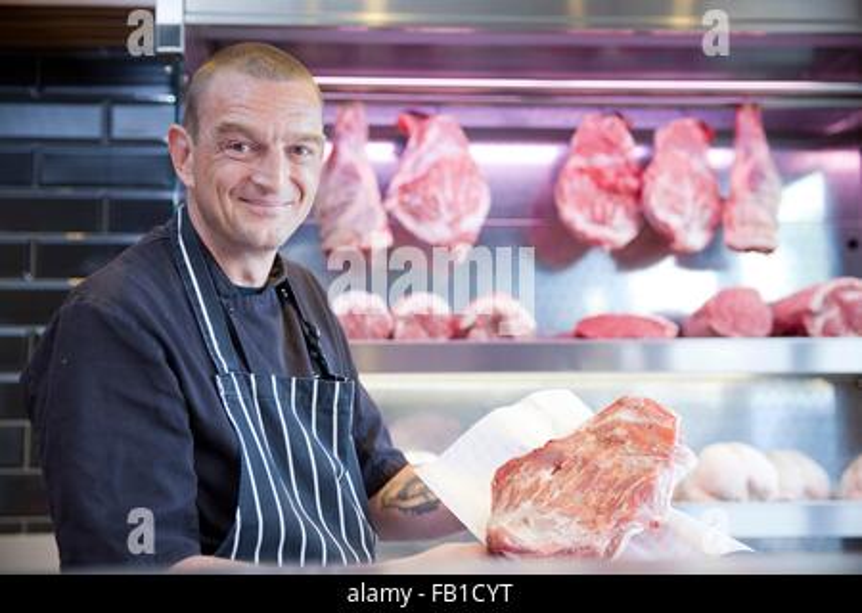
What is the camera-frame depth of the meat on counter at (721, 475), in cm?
160.0
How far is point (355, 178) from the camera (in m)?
1.636
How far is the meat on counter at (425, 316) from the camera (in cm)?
141.2
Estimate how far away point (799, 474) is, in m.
1.610
